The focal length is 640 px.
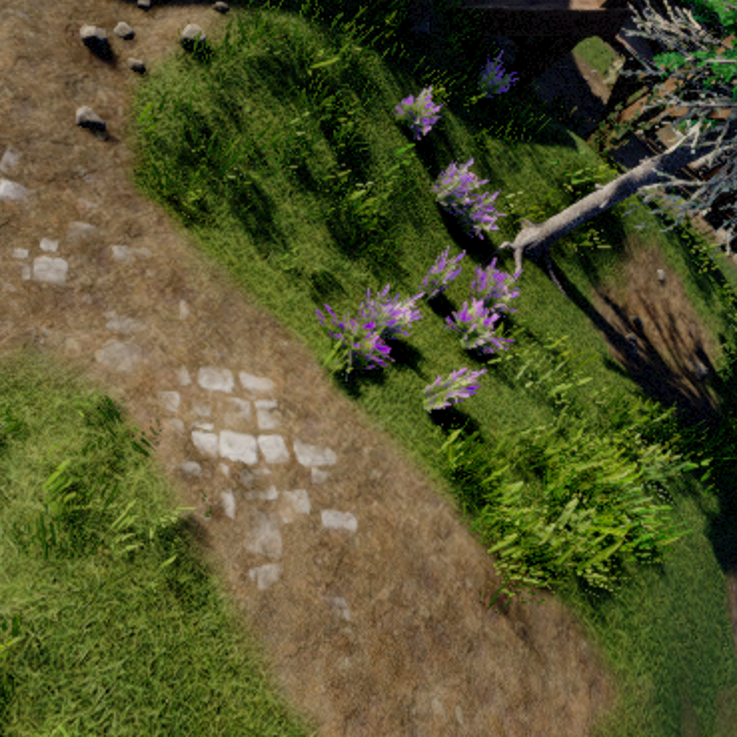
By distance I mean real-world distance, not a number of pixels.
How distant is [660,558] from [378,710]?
177 inches

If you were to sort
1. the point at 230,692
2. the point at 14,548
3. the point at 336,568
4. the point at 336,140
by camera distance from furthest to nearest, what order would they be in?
1. the point at 336,140
2. the point at 336,568
3. the point at 230,692
4. the point at 14,548

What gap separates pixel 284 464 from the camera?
18.0 feet

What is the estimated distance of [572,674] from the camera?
20.8 feet

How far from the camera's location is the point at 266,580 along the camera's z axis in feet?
15.9

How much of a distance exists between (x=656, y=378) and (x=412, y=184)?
17.0 ft

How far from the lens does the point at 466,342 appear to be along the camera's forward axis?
25.6 ft

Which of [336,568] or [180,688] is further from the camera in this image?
[336,568]

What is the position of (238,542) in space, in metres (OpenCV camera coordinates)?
(-1.01, 1.30, 4.89)

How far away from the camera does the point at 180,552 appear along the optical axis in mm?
4632

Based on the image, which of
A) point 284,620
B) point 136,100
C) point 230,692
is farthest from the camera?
point 136,100

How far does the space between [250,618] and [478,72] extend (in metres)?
9.04

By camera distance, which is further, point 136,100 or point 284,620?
point 136,100

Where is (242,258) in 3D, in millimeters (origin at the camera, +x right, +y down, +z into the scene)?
(-1346, -1171, 6557)

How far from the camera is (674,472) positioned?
28.2 ft

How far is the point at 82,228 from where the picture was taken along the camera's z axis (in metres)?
5.46

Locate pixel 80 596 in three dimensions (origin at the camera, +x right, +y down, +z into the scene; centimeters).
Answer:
(-189, 148, 411)

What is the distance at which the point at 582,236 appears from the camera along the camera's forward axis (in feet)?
34.2

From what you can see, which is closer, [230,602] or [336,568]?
[230,602]

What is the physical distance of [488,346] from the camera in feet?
26.0

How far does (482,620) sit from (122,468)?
3317mm

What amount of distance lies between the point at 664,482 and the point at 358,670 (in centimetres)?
568

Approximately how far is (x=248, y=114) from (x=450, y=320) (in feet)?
10.9
